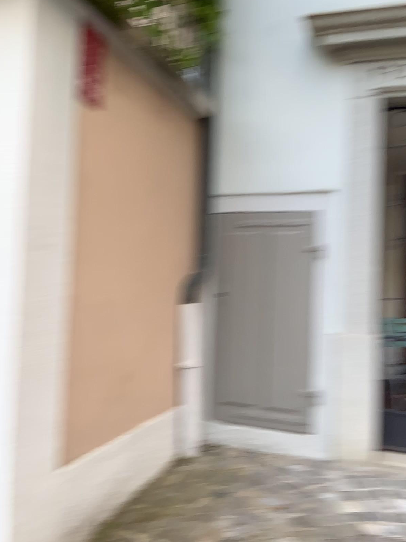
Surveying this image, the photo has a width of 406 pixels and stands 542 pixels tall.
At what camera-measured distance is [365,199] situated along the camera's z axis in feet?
9.86

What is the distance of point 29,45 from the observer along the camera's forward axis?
5.93ft

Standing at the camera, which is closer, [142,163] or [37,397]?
[37,397]

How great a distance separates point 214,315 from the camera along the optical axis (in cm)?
332

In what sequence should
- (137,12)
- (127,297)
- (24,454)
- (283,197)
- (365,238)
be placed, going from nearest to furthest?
(24,454) → (137,12) → (127,297) → (365,238) → (283,197)

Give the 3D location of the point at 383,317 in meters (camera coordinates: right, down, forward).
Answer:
(0.97, 0.25, 2.96)

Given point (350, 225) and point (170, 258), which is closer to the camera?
point (170, 258)

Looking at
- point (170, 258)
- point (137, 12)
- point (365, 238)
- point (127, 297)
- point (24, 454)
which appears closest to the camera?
point (24, 454)

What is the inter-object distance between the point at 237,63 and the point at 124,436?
2314 millimetres

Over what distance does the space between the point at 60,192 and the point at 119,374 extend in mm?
843

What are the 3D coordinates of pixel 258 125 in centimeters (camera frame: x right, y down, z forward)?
(34, -89, 333)

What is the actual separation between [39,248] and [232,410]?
1.93 m

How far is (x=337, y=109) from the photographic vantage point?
3.11 metres

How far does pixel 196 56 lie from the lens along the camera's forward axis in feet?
9.20

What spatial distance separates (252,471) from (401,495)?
719 mm

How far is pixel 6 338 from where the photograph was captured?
1814 mm

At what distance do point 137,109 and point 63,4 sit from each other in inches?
23.8

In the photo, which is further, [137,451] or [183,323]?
[183,323]

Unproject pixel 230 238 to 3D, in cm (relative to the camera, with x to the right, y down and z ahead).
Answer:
(17, -20, 337)

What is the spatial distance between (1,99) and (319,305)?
6.61 ft

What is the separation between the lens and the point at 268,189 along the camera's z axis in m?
3.28

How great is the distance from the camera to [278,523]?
2334mm

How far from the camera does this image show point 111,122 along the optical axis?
2147mm
